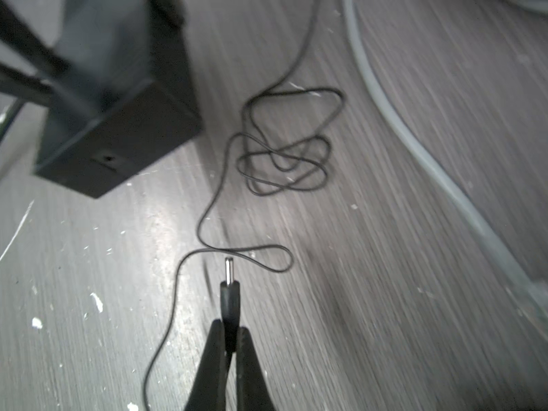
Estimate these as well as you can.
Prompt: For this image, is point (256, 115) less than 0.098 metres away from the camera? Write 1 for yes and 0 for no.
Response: 0

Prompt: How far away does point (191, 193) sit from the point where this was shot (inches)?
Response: The range from the camera to point (191, 193) is 6.5 inches.

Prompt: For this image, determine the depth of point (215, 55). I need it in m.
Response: The range from the camera to point (215, 55) is 0.178 metres.

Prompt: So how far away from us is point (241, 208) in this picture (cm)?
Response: Point (241, 208) lies at roughly 16.0 centimetres from the camera.

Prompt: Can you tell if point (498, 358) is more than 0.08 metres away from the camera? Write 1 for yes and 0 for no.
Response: 1

